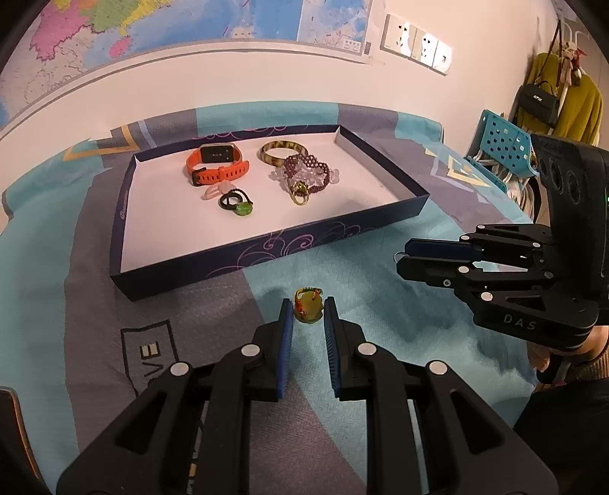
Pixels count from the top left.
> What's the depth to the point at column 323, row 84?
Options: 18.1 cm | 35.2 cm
35.2 cm
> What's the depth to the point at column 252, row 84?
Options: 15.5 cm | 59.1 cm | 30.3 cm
30.3 cm
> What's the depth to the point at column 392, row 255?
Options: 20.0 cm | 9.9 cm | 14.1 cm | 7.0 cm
20.0 cm
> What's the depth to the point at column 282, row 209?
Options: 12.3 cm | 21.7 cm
21.7 cm
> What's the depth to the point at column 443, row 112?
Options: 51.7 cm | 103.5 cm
51.7 cm
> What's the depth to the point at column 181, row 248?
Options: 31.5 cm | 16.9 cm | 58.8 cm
16.9 cm
